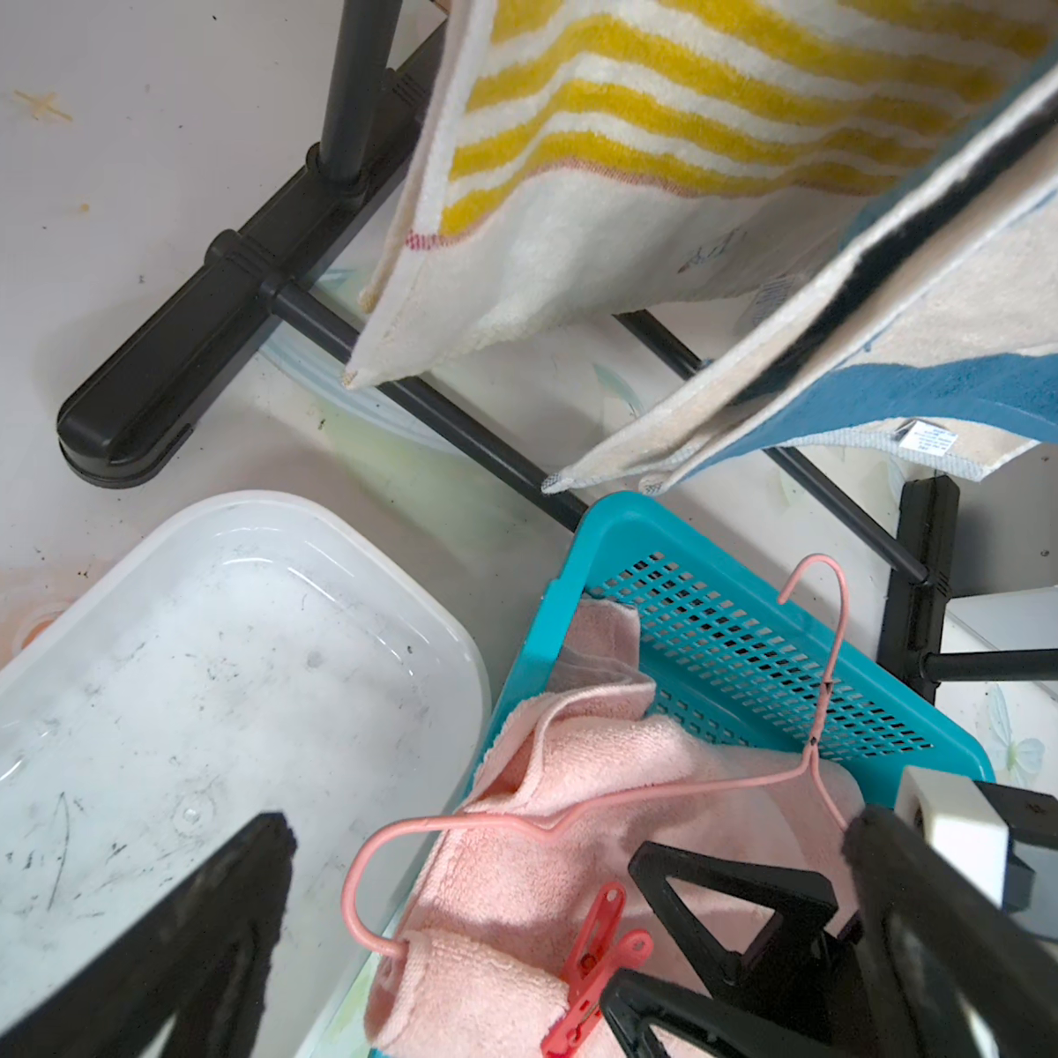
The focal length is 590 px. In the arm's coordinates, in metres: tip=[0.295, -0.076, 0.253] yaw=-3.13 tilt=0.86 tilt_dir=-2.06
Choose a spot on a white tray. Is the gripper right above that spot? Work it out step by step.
White tray: pixel (254, 677)
Spot straight below the gripper: (347, 737)
Gap right in the picture ≈ -0.046 m
Gap up in the picture ≈ 0.028 m
Picture right, in the arm's axes = (cos(yaw), sin(yaw)) = (cos(-3.13), sin(-3.13)) = (-1.000, -0.012)
Picture up, in the arm's axes = (-sin(yaw), cos(yaw)) = (0.012, -1.000)
Move = gap right · picture right + gap up · picture up = -0.046 · (-1.000, -0.012) + 0.028 · (0.012, -1.000) = (0.046, -0.027) m
New position = tip + move = (0.295, -0.076) + (0.046, -0.027) = (0.341, -0.103) m
Distance to move = √(0.046² + (-0.027)²) = 0.053 m
Lined up (within 0.02 m)? 0.053 ≥ 0.02, so no
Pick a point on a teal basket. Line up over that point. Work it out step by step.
Teal basket: pixel (730, 651)
Spot straight below the gripper: (347, 737)
Gap right in the picture ≈ 0.215 m
Gap up in the picture ≈ 0.042 m
Picture right, in the arm's axes = (cos(yaw), sin(yaw)) = (cos(-3.13), sin(-3.13)) = (-1.000, -0.012)
Picture up, in the arm's axes = (-sin(yaw), cos(yaw)) = (0.012, -1.000)
Move = gap right · picture right + gap up · picture up = 0.215 · (-1.000, -0.012) + 0.042 · (0.012, -1.000) = (-0.214, -0.045) m
New position = tip + move = (0.295, -0.076) + (-0.214, -0.045) = (0.081, -0.121) m
Distance to move = √((-0.214)² + (-0.045)²) = 0.219 m
Lined up to begin with (within 0.02 m)? 0.219 ≥ 0.02, so no
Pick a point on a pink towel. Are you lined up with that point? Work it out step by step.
Pink towel: pixel (501, 901)
Spot straight below the gripper: (347, 737)
Gap right in the picture ≈ 0.043 m
Gap up in the picture ≈ -0.050 m
Picture right, in the arm's axes = (cos(yaw), sin(yaw)) = (cos(-3.13), sin(-3.13)) = (-1.000, -0.012)
Picture up, in the arm's axes = (-sin(yaw), cos(yaw)) = (0.012, -1.000)
Move = gap right · picture right + gap up · picture up = 0.043 · (-1.000, -0.012) + (-0.050) · (0.012, -1.000) = (-0.044, 0.049) m
New position = tip + move = (0.295, -0.076) + (-0.044, 0.049) = (0.251, -0.027) m
Distance to move = √((-0.044)² + 0.049²) = 0.066 m
Lined up (within 0.02 m)? 0.066 ≥ 0.02, so no
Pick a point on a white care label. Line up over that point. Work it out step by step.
White care label: pixel (924, 438)
Spot straight below the gripper: (347, 737)
Gap right in the picture ≈ 0.313 m
Gap up in the picture ≈ 0.163 m
Picture right, in the arm's axes = (cos(yaw), sin(yaw)) = (cos(-3.13), sin(-3.13)) = (-1.000, -0.012)
Picture up, in the arm's axes = (-sin(yaw), cos(yaw)) = (0.012, -1.000)
Move = gap right · picture right + gap up · picture up = 0.313 · (-1.000, -0.012) + 0.163 · (0.012, -1.000) = (-0.311, -0.167) m
New position = tip + move = (0.295, -0.076) + (-0.311, -0.167) = (-0.016, -0.243) m
Distance to move = √((-0.311)² + (-0.167)²) = 0.353 m
Lined up to begin with (within 0.02 m)? 0.353 ≥ 0.02, so no
